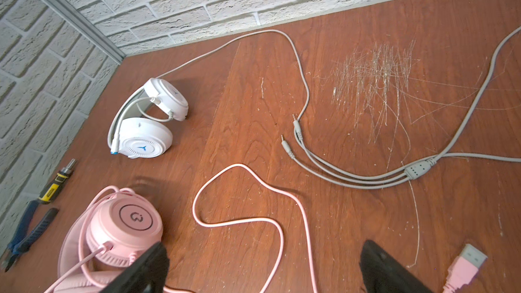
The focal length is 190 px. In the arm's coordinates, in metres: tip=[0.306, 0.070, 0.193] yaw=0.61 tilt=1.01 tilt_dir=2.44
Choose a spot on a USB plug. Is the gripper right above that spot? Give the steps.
USB plug: pixel (465, 263)
Spot straight below the gripper: (315, 251)
Gap right in the picture ≈ 0.146 m
Gap up in the picture ≈ -0.011 m
Picture right, in the arm's axes = (cos(yaw), sin(yaw)) = (cos(0.61), sin(0.61)) = (0.820, 0.573)
Picture up, in the arm's axes = (-sin(yaw), cos(yaw)) = (-0.573, 0.820)
Move = gap right * picture right + gap up * picture up = 0.146 * (0.820, 0.573) + (-0.011) * (-0.573, 0.820) = (0.126, 0.075) m
New position = tip + move = (0.306, 0.070) + (0.126, 0.075) = (0.432, 0.145) m
Distance to move = sqrt(0.126^2 + 0.075^2) = 0.147 m
Lined up (within 0.02 m)? 0.147 >= 0.02, so no
